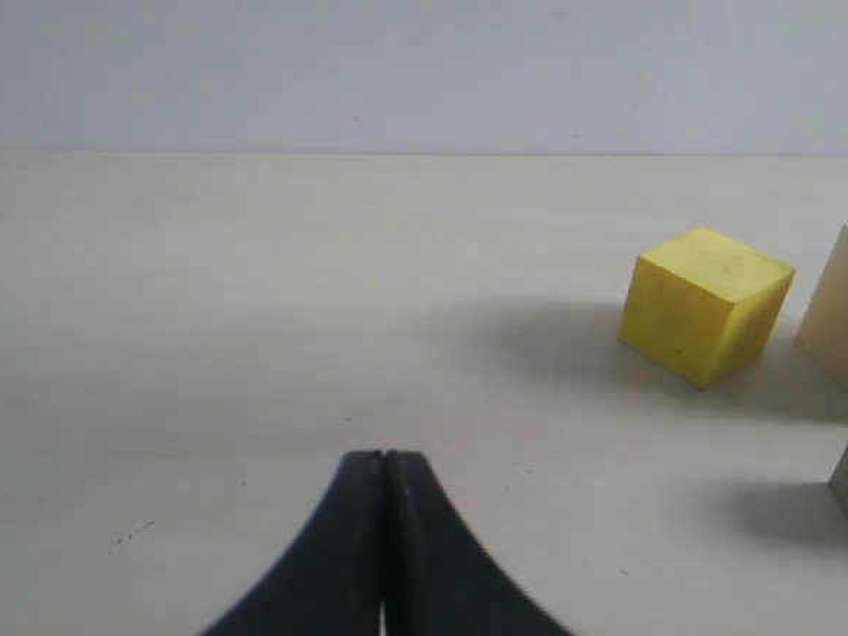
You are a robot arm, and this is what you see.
closer to TCP (the smallest bare wood cube seen at (824, 331)/the yellow cube seen at (705, 299)): the yellow cube
